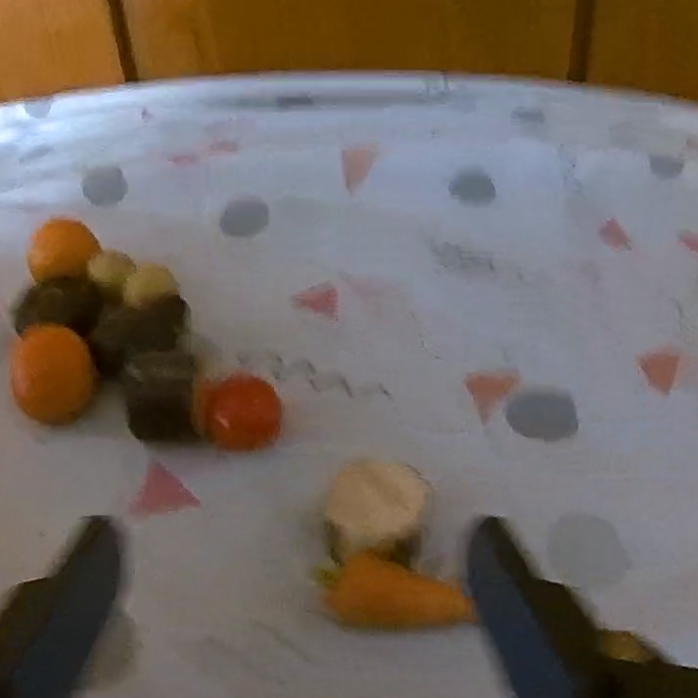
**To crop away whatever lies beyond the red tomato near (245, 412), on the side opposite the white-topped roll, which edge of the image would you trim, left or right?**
Left.

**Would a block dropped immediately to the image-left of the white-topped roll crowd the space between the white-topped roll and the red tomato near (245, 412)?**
Yes.

